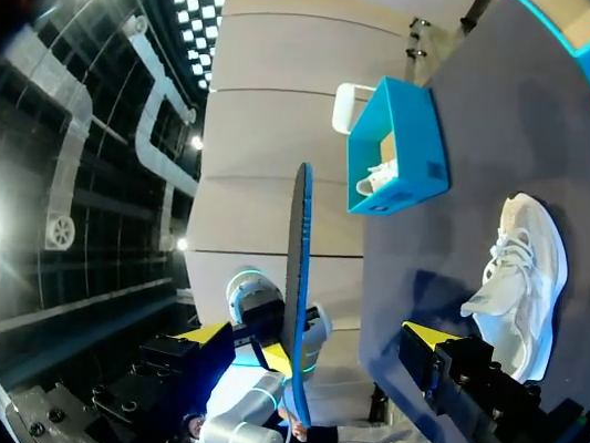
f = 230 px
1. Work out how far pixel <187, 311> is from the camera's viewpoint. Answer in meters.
approx. 6.231 meters
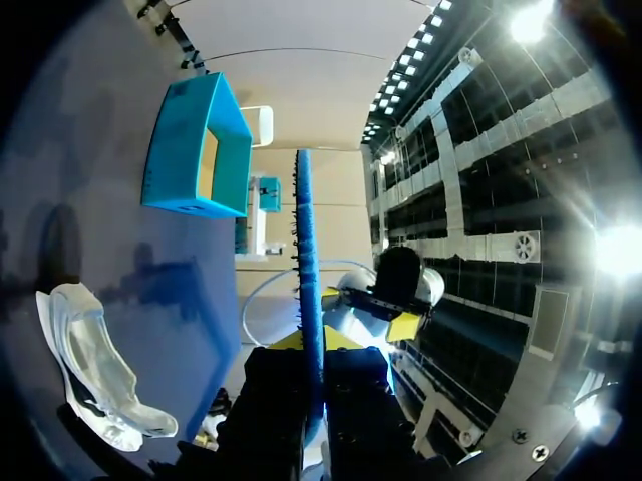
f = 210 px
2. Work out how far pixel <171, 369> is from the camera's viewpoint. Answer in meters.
approx. 0.357 meters
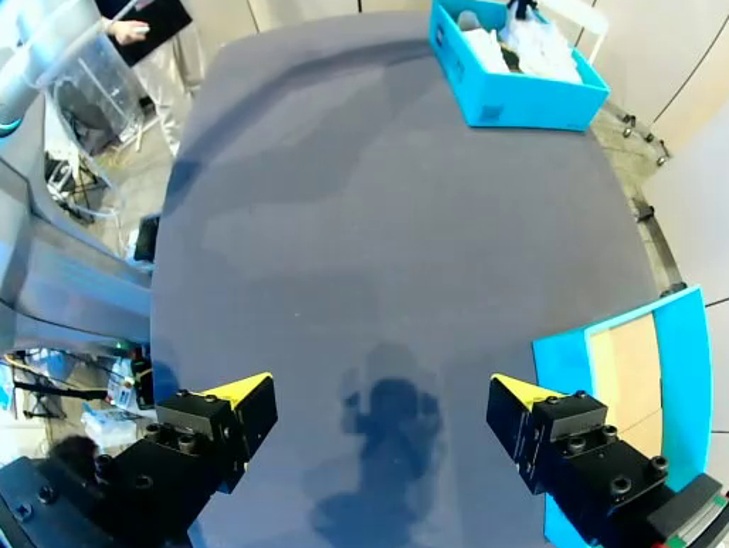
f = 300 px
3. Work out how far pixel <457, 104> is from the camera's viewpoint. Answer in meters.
approx. 0.527 meters
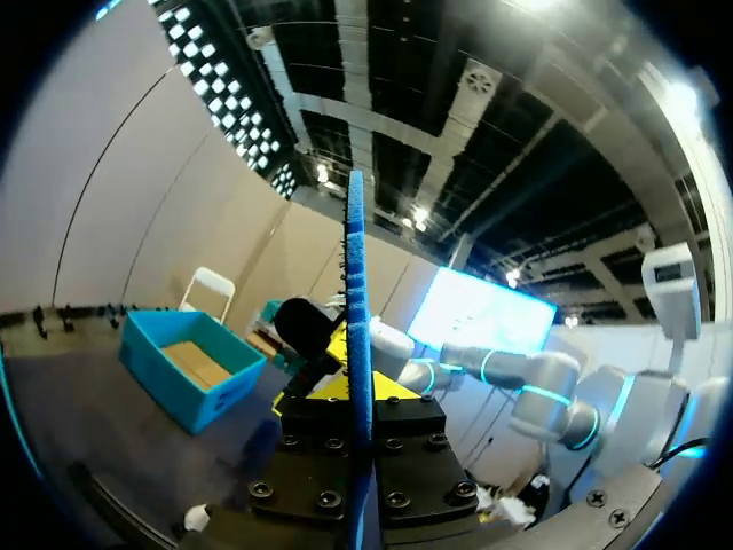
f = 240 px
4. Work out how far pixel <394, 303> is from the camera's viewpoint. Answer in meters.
approx. 2.328 meters
